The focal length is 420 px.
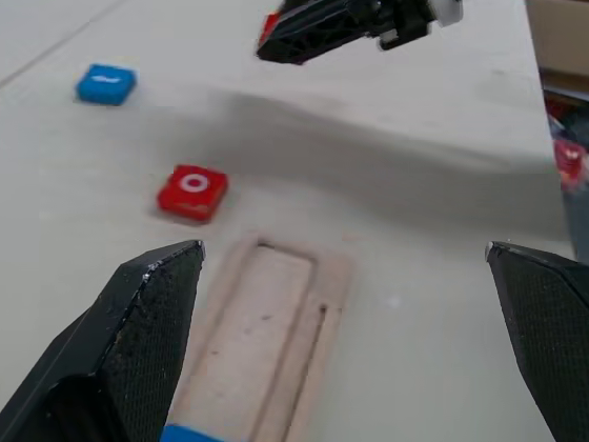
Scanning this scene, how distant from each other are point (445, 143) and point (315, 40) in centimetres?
11.7

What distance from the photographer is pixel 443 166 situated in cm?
26.5

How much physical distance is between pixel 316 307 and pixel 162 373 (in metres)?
0.121

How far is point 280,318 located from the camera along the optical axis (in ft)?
0.613

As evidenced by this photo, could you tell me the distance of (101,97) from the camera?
279mm

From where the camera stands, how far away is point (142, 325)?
0.070 metres

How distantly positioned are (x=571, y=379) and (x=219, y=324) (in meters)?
0.142

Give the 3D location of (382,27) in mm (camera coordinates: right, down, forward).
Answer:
(45, -99, 211)

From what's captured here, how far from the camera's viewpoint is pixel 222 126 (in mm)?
275

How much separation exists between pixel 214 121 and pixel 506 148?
20.3cm

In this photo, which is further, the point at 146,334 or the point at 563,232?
the point at 563,232

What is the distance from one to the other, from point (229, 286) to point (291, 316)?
0.107 ft

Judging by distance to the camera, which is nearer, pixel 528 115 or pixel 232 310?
pixel 232 310

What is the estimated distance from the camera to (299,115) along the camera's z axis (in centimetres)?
28.8

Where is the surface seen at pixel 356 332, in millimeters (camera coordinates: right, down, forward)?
(28, 50, 186)

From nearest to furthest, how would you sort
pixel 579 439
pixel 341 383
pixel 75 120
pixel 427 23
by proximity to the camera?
pixel 579 439 < pixel 341 383 < pixel 427 23 < pixel 75 120

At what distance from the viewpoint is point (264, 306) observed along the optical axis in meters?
0.190

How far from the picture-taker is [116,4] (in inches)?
14.68

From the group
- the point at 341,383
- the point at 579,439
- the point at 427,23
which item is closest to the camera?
the point at 579,439

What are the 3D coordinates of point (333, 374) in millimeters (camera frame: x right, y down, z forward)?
(17, 65, 173)

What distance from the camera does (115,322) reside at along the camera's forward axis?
0.064 metres

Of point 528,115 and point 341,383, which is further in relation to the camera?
point 528,115

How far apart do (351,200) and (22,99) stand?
0.743ft
